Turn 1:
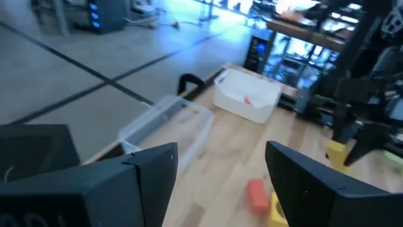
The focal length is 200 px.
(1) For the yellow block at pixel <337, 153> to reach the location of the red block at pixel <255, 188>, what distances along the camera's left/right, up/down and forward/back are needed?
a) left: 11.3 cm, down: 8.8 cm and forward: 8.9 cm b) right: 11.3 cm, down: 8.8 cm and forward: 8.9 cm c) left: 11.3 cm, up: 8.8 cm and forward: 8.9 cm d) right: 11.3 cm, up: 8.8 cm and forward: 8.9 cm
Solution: a
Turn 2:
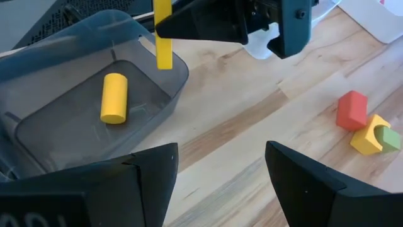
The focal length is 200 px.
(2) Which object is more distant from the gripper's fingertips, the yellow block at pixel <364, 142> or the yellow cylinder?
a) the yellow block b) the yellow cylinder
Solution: a
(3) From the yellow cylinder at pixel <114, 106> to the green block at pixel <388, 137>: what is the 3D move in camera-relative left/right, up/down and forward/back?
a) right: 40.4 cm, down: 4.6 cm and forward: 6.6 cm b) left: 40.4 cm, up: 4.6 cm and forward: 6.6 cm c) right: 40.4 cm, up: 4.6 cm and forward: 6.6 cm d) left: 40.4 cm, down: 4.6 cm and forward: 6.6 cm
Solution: a
